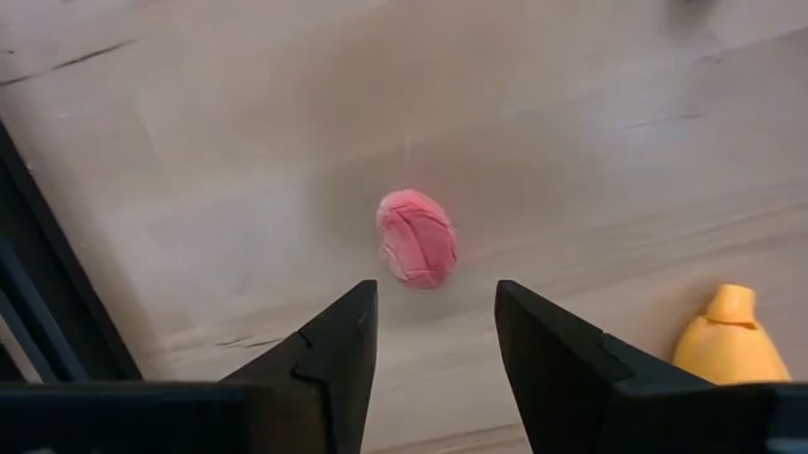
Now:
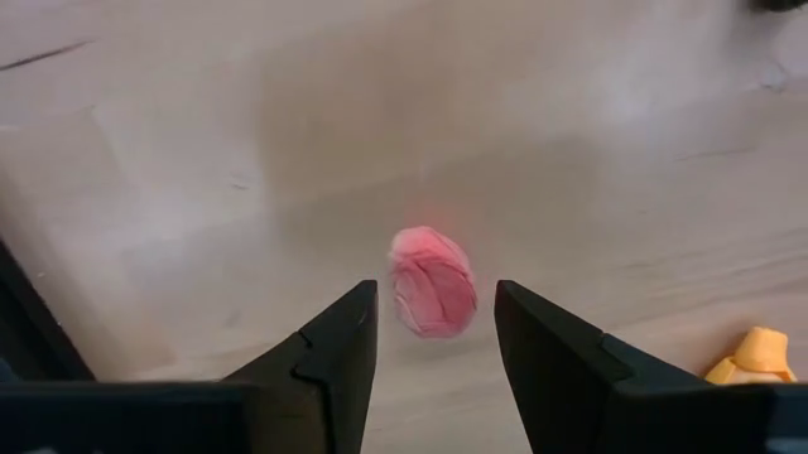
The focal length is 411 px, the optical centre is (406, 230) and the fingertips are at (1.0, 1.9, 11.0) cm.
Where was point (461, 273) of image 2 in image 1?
[441, 224]
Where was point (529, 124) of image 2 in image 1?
[503, 99]
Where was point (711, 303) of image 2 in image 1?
[679, 261]
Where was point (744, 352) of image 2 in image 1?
[714, 307]
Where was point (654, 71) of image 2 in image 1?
[605, 49]
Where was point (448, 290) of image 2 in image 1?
[429, 239]
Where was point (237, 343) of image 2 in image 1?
[249, 308]
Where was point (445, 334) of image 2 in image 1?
[429, 284]
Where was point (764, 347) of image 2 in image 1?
[732, 302]
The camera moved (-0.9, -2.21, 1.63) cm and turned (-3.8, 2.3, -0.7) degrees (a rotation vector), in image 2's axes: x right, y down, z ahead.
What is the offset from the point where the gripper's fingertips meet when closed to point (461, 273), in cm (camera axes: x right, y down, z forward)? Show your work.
Match in image 1: (441, 224)
Lens distortion: small
Corrected for the turn = (441, 224) rotated by (3.8, -2.3, 0.7) degrees = (425, 197)
Shift in y = 197 − 273 = -76 px
Pixels from centre = 197 − 230 = -33 px
Depth = (focal length × move down − pixels from centre × move ahead) / shift = (411 × (-2.21) − (-33) × 1.63) / (-76) = (-908.31 − (-53.79)) / (-76) = -854.52 / (-76) = 11.2 cm
Right of the camera = (x − centre x) × depth / focal length = (461 − 406) × 11.2 / 411 = 1.5 cm
Down from the camera = (y − centre y) × depth / focal length = (273 − 230) × 11.2 / 411 = 1.2 cm
Offset = (right, down, depth) − fingertips = (1.5, 1.2, 11.2) − (1.0, 1.9, 11.0) = (0.5, -0.7, 0.2) cm
Between the fingers? yes
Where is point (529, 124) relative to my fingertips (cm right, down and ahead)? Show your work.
Match in image 1: (503, 99)
Lens distortion: small
Corrected for the turn = (503, 99) rotated by (3.8, -2.3, 0.7) degrees = (490, 71)
Shift in y = 71 − 124 = -53 px
Pixels from centre = 71 − 230 = -159 px
Depth = (focal length × move down − pixels from centre × move ahead) / shift = (411 × (-2.21) − (-159) × 1.63) / (-53) = (-908.31 − (-259.17)) / (-53) = -649.14 / (-53) = 12.2 cm
Right of the camera = (x − centre x) × depth / focal length = (529 − 406) × 12.2 / 411 = 3.7 cm
Down from the camera = (y − centre y) × depth / focal length = (124 − 230) × 12.2 / 411 = -3.1 cm
Offset = (right, down, depth) − fingertips = (3.7, -3.1, 12.2) − (1.0, 1.9, 11.0) = (2.7, -5.0, 1.2) cm
Between the fingers? no
